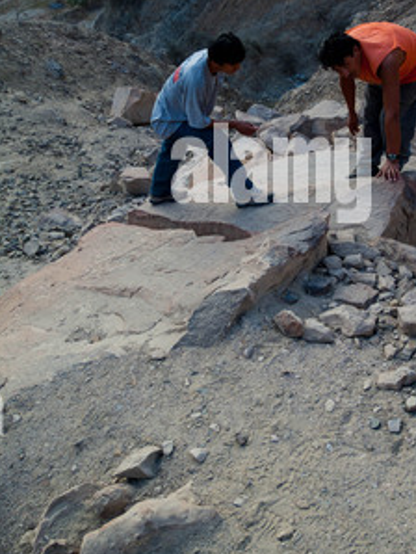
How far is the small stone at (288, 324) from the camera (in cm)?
269.7
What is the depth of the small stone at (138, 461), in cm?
215.2
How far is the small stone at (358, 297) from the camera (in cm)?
292.8
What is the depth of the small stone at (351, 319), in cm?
274.4
